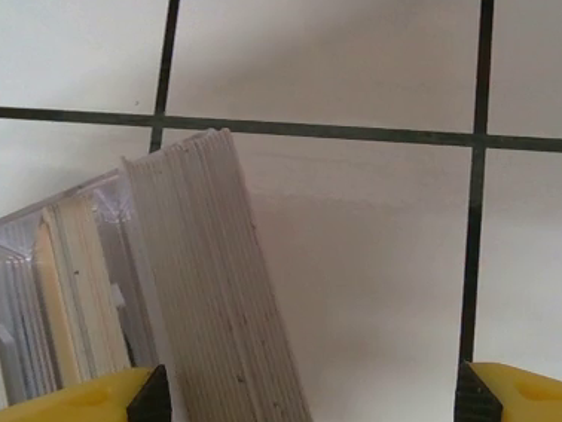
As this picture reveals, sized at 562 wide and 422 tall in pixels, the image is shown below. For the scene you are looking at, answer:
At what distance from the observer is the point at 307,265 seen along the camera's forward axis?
17.6cm

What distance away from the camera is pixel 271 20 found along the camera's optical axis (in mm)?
184

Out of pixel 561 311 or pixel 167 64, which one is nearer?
pixel 561 311

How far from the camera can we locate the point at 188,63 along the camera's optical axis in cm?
18.9

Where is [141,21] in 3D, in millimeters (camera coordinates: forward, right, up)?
(194, -46, 63)

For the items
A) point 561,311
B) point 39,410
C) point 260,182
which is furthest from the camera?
point 260,182

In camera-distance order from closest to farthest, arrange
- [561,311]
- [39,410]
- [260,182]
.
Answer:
[39,410], [561,311], [260,182]

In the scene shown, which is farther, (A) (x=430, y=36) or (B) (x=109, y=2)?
(B) (x=109, y=2)

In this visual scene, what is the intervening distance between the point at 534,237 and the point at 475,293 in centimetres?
2.3

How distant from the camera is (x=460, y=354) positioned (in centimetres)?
16.5

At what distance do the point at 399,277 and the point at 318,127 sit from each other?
0.167 feet

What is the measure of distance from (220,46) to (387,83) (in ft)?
0.180

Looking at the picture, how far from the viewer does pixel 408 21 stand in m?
0.175

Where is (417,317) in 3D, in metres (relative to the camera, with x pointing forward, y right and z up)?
(0.168, 0.039, -0.030)

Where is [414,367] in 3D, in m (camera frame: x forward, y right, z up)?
(0.167, 0.038, -0.044)

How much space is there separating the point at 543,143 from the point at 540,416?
112mm

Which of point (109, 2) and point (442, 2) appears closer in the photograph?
point (442, 2)

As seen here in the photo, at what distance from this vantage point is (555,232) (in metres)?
0.162

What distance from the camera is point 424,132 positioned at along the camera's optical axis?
0.172 metres

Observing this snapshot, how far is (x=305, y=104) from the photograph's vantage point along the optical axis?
0.180 metres

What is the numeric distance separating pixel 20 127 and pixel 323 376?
0.129 meters

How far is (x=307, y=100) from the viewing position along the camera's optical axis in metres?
0.180
